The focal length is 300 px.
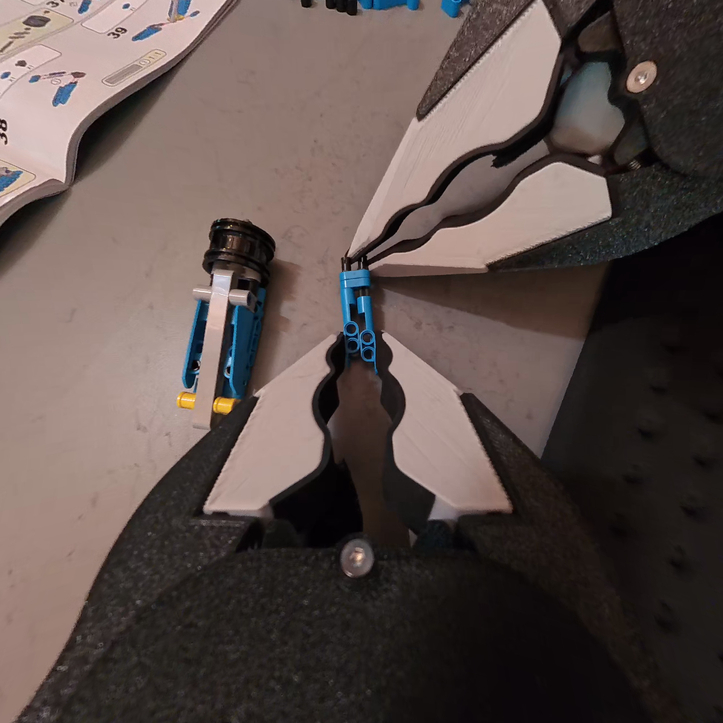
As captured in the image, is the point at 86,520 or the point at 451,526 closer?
the point at 451,526

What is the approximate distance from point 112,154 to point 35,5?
132 mm

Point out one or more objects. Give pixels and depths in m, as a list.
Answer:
- grey table (117, 391): 0.147 m
- wheel assembly (224, 324): 0.132 m

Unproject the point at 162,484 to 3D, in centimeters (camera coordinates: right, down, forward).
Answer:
(-4.4, 2.7, 6.8)

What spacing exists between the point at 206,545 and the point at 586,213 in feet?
0.46

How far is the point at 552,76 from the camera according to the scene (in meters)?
0.09

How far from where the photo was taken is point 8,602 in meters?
0.12

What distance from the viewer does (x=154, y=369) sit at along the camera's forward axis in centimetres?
15.0

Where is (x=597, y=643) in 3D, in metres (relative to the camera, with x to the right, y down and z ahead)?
(0.033, 0.040, 0.043)

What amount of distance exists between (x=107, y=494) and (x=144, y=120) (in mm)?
215

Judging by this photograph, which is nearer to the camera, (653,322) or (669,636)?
(669,636)

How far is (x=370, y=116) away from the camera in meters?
0.19

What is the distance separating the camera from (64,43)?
0.618 feet

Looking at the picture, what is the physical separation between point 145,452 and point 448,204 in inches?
8.12

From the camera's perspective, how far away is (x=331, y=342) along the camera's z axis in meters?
0.12

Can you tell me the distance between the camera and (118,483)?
137 millimetres

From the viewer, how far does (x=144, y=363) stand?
0.493 ft

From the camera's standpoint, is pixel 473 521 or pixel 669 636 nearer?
pixel 473 521
